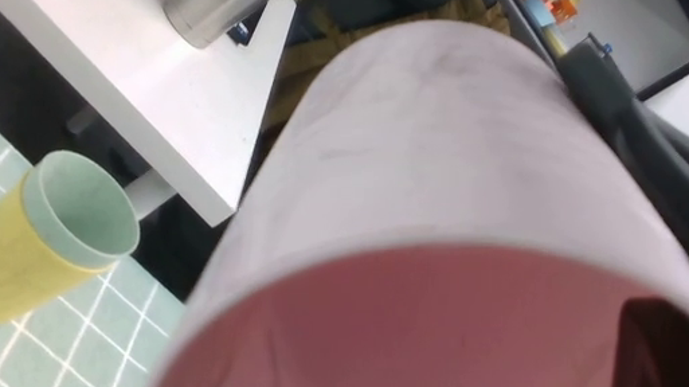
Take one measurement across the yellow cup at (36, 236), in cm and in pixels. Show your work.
True span ≈ 6.8 cm
Edge pixels: (3, 196), (77, 286)
Apparent span = √((77 − 3)² + (286 − 196)²) = 117 px
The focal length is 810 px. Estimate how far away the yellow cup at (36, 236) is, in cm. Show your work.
Distance from the camera = focal length × true span ÷ apparent span = 810 × 6.8 ÷ 117 = 47.1 cm
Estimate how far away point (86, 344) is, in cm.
57.6
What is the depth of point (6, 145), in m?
0.63
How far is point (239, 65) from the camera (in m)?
1.18
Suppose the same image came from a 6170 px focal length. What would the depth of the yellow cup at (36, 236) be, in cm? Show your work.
Distance from the camera = focal length × true span ÷ apparent span = 6170 × 6.8 ÷ 117 = 358.6 cm
